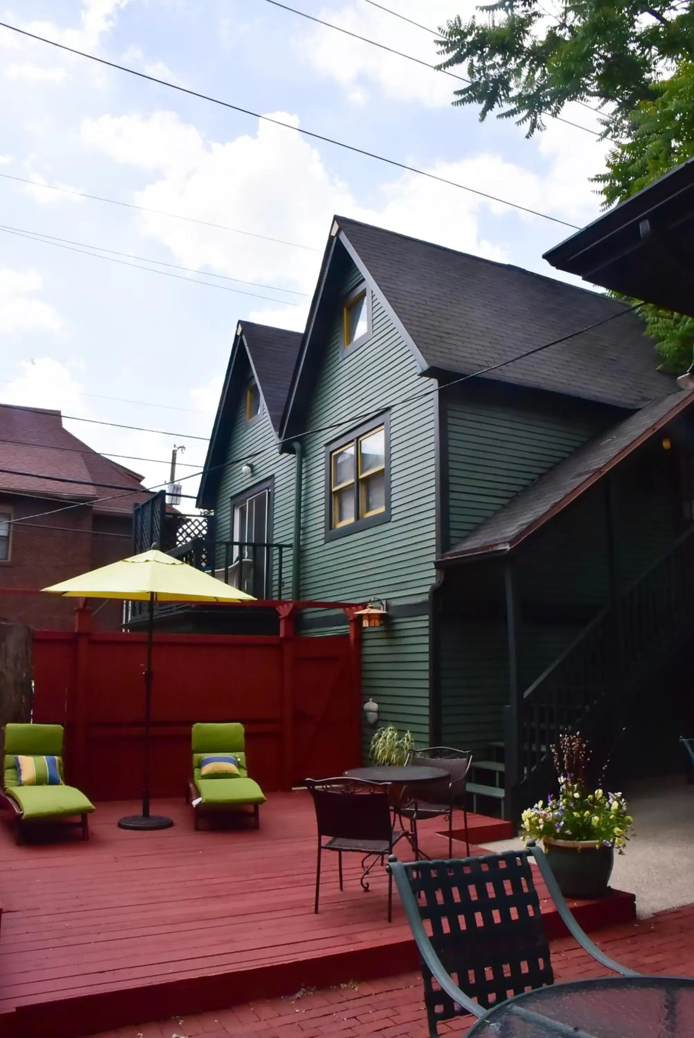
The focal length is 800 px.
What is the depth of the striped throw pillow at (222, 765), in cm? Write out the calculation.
Edges: (200, 768), (240, 767)
True size ≈ 40.3 cm
Apparent size = √((240 − 200)² + (768 − 767)²) = 40 px
Depth = focal length × true size ÷ apparent size = 800 × 40.3 ÷ 40 = 806.0 cm
